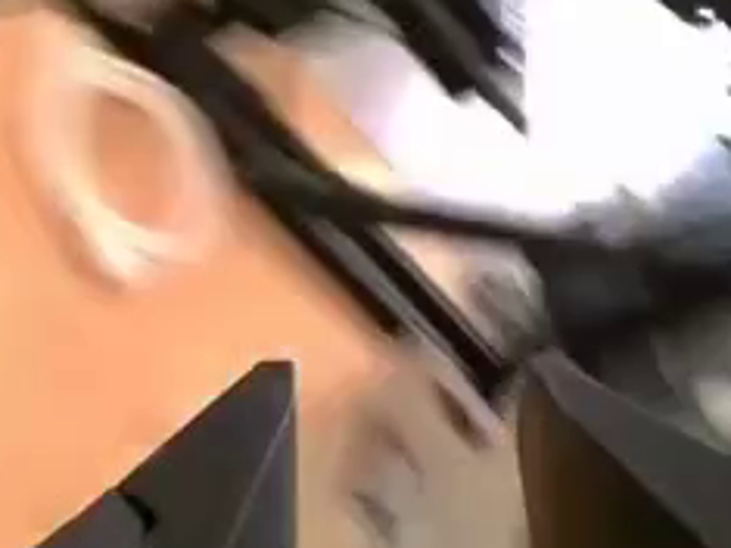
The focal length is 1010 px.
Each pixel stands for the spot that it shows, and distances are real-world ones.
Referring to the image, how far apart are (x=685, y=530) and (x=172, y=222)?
55.4 cm

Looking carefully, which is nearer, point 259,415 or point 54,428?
point 259,415

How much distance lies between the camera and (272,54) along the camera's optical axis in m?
0.744

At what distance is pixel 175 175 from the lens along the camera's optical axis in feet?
2.043

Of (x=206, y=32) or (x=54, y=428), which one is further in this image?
(x=206, y=32)

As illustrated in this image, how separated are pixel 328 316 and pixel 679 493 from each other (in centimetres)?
63.3

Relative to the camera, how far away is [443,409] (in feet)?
2.272

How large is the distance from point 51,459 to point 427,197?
34.4 centimetres

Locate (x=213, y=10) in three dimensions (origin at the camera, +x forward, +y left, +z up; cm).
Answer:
(65.5, 10.2, 17.4)

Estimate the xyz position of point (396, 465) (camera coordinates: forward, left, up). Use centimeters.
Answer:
(67.5, -1.9, -12.5)

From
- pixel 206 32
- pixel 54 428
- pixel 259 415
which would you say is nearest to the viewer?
pixel 259 415

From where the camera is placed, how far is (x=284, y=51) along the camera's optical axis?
761 mm

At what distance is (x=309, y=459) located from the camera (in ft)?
2.064

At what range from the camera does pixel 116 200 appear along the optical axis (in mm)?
571

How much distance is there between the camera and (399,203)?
718 mm

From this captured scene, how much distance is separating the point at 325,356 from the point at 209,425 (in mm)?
602

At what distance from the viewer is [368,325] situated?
2.454 feet

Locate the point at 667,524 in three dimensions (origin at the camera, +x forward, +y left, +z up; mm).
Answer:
(72, -21, -17)

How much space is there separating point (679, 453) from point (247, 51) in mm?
661

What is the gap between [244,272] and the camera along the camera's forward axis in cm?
64.7

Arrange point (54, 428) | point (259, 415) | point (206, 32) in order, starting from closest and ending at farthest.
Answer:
point (259, 415) → point (54, 428) → point (206, 32)

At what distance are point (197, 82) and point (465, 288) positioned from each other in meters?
0.304
